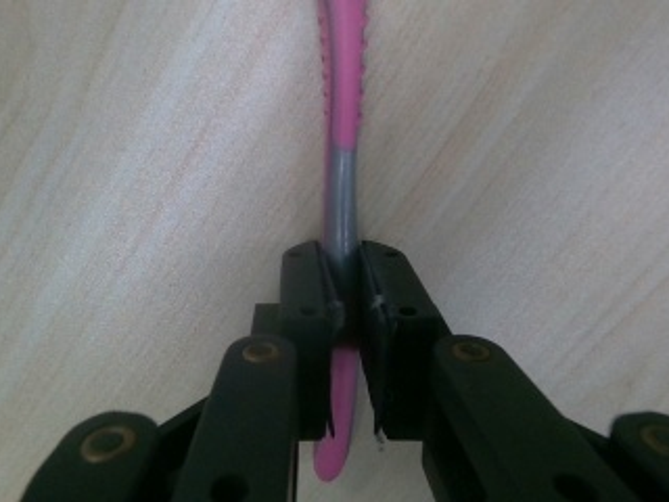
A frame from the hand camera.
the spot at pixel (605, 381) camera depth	13.0 cm
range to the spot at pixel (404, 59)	10.7 cm
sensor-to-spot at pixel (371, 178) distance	11.2 cm
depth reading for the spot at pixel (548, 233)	11.9 cm
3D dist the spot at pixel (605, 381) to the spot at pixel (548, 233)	4.6 cm
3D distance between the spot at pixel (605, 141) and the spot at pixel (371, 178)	5.8 cm
